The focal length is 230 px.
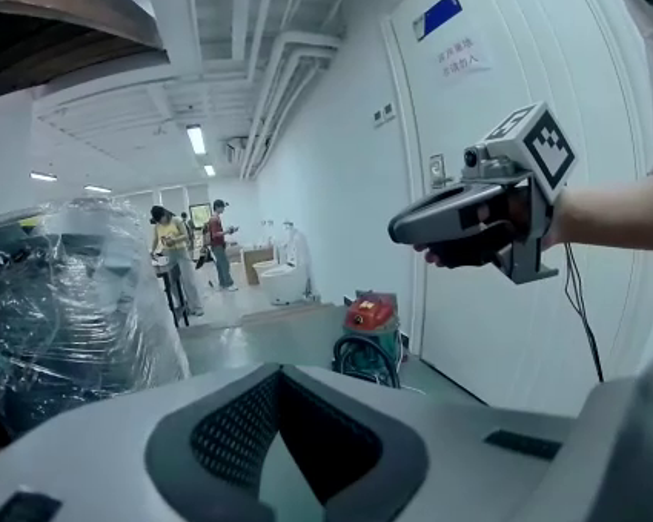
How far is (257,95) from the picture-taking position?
256.3 centimetres

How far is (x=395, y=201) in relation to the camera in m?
1.450

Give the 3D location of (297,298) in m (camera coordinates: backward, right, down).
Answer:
(-3.299, -0.410, 0.544)

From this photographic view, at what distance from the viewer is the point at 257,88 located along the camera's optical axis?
2.446m

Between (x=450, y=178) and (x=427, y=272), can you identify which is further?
(x=427, y=272)

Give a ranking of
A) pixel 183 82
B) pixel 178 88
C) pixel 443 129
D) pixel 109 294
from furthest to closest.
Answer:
1. pixel 178 88
2. pixel 183 82
3. pixel 443 129
4. pixel 109 294

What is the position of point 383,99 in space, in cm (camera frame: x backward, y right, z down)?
(-129.3, 39.1, -100.4)

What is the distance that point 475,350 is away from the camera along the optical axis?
3.464ft

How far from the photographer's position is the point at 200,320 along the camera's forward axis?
2644 millimetres

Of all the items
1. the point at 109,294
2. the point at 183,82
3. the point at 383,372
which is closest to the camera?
the point at 109,294

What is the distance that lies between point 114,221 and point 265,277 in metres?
2.740

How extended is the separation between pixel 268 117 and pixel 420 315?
9.673 feet

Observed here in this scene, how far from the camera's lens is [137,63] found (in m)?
1.179

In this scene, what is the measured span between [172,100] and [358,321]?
11.067ft

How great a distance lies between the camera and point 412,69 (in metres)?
1.010

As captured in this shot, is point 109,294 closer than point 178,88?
Yes

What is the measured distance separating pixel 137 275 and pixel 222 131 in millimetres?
3982

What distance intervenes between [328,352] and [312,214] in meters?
1.793

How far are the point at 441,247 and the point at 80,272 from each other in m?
0.685

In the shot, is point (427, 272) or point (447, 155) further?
point (427, 272)

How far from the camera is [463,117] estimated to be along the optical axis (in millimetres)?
877

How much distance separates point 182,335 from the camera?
5.944 feet

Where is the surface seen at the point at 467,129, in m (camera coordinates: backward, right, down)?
(-0.879, 0.629, -0.551)
